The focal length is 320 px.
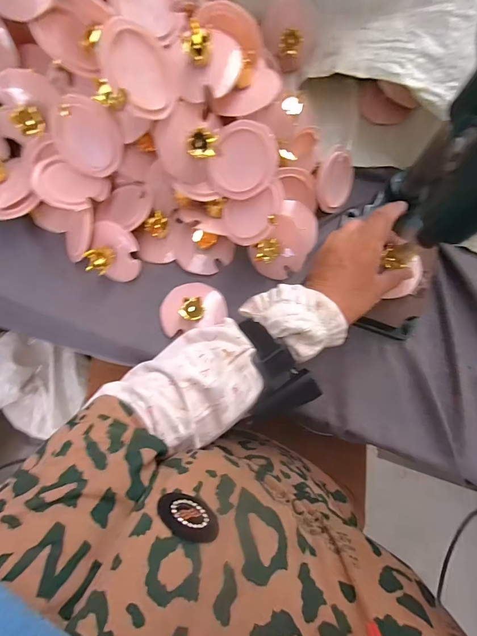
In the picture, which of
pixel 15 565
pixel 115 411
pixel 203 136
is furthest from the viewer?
pixel 203 136

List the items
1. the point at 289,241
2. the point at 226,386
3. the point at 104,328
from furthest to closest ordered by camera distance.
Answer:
the point at 104,328, the point at 289,241, the point at 226,386

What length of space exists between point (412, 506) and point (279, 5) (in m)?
1.239

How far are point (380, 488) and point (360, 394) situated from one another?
883mm

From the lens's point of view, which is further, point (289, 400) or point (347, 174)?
point (347, 174)

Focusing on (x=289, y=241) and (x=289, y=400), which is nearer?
(x=289, y=400)

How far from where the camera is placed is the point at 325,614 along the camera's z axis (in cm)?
18.8

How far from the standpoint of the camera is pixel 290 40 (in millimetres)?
422

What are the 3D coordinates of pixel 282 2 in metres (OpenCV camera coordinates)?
(0.056, -0.403, 0.415)

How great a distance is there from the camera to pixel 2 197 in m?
0.376

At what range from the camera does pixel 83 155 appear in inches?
14.07

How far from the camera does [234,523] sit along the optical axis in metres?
0.208

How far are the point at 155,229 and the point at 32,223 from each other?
0.158m

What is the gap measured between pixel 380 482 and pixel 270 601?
1058 mm

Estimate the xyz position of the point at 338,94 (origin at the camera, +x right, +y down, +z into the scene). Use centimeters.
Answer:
(14.0, -31.1, 45.2)

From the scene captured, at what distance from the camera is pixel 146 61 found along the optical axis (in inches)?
11.68

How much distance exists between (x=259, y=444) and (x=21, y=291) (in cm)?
36.9

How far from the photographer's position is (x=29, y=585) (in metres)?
0.149

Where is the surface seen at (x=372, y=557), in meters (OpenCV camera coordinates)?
(0.103, 0.184, 0.249)

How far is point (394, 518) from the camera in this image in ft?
3.319

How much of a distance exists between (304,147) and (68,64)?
0.259 m

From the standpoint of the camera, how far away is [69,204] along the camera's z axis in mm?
354

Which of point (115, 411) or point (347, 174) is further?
point (347, 174)
